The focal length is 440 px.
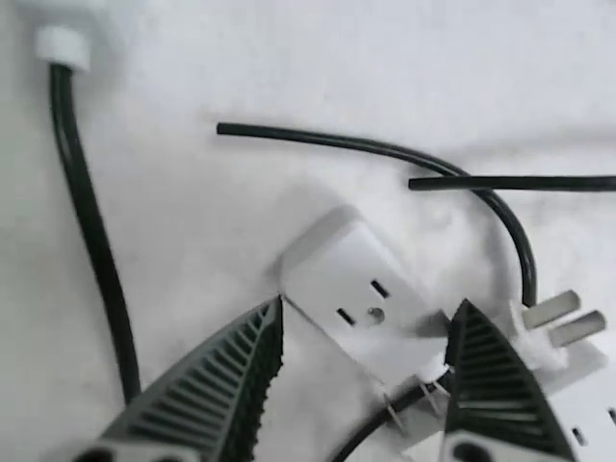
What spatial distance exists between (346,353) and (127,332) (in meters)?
0.067

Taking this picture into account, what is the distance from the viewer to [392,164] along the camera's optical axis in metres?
0.113

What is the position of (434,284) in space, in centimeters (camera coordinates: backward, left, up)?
(-12.5, -3.9, -1.7)

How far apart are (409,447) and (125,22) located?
14.6cm

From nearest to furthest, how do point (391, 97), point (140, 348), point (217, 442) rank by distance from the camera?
point (217, 442)
point (391, 97)
point (140, 348)

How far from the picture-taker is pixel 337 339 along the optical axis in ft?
0.424

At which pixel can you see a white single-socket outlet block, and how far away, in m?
[346, 283], 0.122 m

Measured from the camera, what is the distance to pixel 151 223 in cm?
11.9

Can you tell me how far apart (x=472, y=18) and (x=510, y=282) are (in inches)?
2.78

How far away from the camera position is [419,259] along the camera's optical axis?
12.2cm

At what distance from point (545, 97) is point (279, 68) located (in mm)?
64

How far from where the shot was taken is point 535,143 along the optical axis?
0.111 meters

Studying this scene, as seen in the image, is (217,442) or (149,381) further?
(149,381)

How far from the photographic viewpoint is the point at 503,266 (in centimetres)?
12.2

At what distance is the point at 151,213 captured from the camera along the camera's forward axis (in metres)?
0.118

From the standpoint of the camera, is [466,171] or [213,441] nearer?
[213,441]

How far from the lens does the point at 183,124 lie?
0.109 m

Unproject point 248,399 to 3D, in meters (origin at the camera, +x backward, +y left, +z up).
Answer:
(-0.094, 0.011, -0.037)
